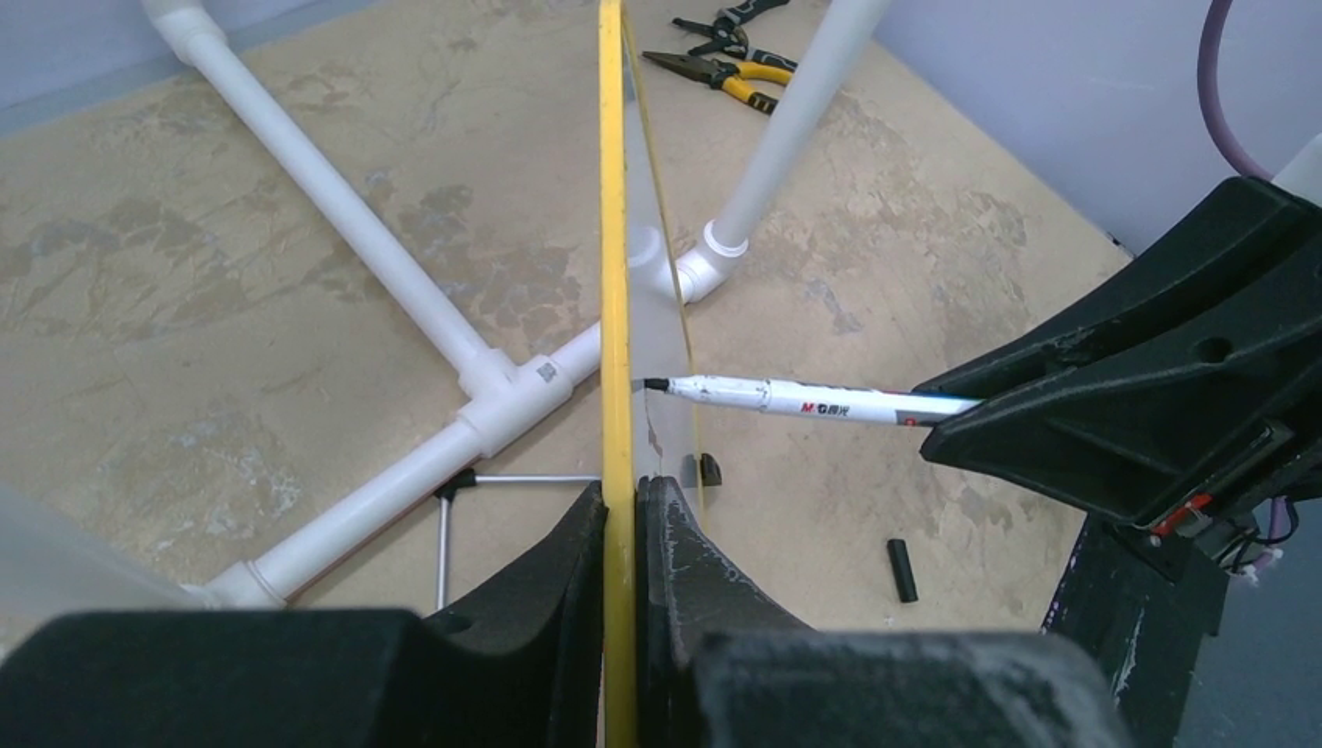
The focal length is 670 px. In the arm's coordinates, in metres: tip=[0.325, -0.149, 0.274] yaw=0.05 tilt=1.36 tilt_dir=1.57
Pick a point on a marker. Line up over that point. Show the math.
Marker: at (769, 396)
Spot straight below the gripper: (635, 489)
Gap right in the image ≈ 0.043 m
Gap up in the image ≈ 0.038 m
Image right, in the arm's axes = (cos(yaw), sin(yaw)) = (cos(0.05), sin(0.05)) = (0.999, 0.050)
Image up, in the arm's axes = (-sin(yaw), cos(yaw)) = (-0.050, 0.999)
Move = gap right × image right + gap up × image up = 0.043 × (0.999, 0.050) + 0.038 × (-0.050, 0.999) = (0.041, 0.040) m
Target = tip + move = (0.325, -0.149) + (0.041, 0.040) = (0.366, -0.109) m
Length of the move = √(0.041² + 0.040²) = 0.057 m
Lined up already (within 0.02 m)? 0.057 ≥ 0.02, so no
